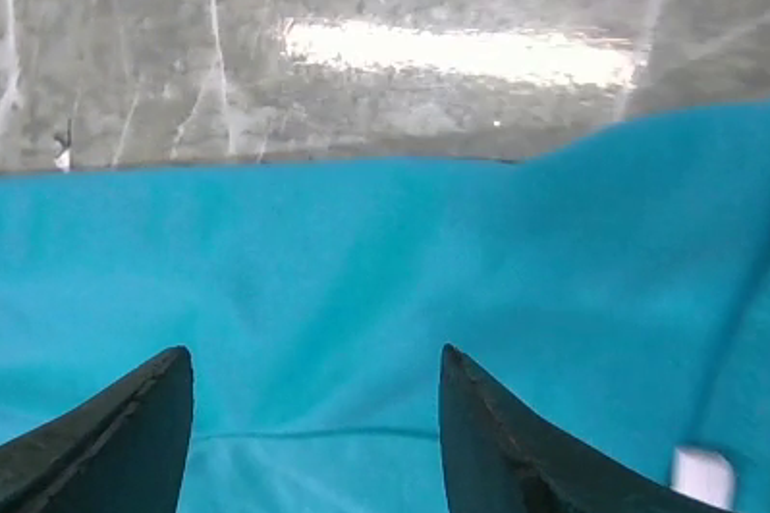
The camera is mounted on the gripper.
Question: Figure out whether the white label located at (703, 475) lies left or right of the hand.
[A] right
[B] left
Answer: A

Question: Forward gap along the approach axis between gripper tips and the cloth located at (305, 313)?
[A] 20 cm
[B] 7 cm
[C] 12 cm
Answer: B

Question: depth of the white label located at (703, 475)
[A] 12 cm
[B] 5 cm
[C] 19 cm
[D] 8 cm
Answer: C

